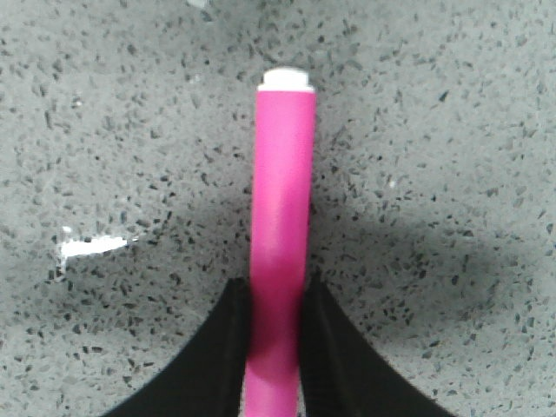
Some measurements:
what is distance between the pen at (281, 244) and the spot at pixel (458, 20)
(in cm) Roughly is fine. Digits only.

8

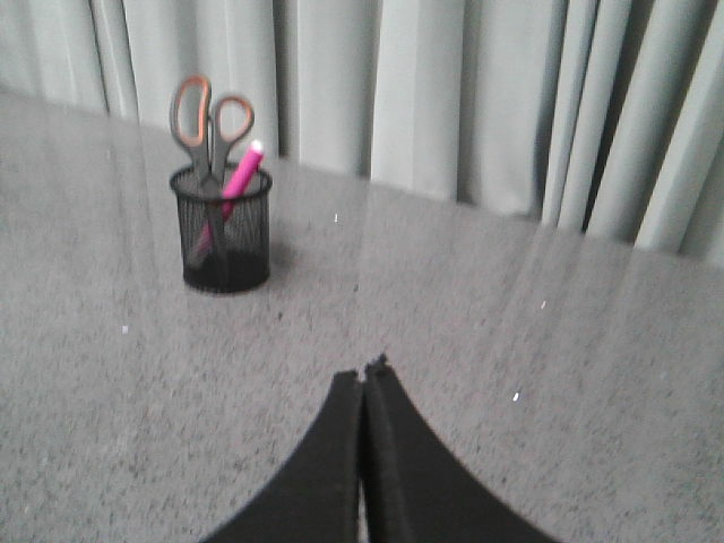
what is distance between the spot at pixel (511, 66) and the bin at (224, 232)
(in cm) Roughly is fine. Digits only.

41

